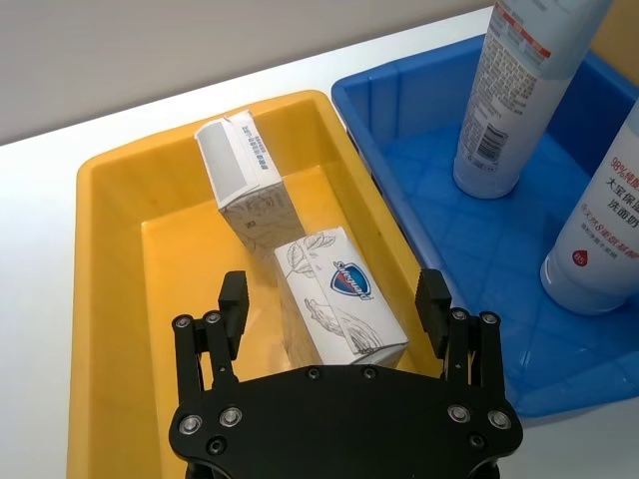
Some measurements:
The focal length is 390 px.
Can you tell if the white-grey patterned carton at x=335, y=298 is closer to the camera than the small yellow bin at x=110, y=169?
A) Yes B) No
A
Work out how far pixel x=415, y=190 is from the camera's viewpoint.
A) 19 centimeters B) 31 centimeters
B
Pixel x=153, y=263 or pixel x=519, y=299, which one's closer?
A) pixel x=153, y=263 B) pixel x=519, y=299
B
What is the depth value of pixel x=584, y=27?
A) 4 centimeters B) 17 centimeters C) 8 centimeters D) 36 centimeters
B
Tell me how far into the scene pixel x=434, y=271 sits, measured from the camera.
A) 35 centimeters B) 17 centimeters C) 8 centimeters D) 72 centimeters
B
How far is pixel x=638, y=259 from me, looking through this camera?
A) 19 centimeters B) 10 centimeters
A
